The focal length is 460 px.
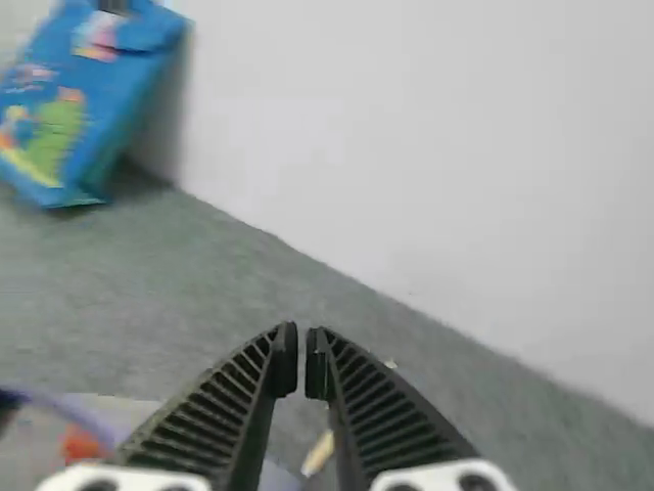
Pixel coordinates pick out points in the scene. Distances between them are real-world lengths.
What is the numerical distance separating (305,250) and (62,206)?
0.28m

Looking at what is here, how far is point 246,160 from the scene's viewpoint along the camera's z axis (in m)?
0.57

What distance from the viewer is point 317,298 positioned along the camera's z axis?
49.2 cm

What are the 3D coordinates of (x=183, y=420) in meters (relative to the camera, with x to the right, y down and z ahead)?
(-0.028, 0.032, 0.085)

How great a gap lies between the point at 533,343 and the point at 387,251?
18.1 cm

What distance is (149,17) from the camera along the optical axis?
1.724 ft

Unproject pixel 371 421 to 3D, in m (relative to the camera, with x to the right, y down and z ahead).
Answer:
(0.007, 0.034, 0.089)

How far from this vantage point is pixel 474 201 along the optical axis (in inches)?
17.75

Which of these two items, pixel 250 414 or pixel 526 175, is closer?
pixel 250 414

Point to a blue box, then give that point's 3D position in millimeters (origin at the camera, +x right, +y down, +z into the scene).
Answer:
(82,102), at (-292, -165, 531)

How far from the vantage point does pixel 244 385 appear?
0.329ft

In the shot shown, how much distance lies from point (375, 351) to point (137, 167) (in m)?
0.41

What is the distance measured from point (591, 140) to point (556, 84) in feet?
0.18

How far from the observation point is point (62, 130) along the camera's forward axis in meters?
0.53

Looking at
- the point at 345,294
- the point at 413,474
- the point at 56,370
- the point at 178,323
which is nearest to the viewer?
the point at 413,474

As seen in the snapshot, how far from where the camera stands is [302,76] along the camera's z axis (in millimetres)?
487

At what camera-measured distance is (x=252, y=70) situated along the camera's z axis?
20.21 inches

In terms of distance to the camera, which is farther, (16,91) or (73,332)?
(16,91)
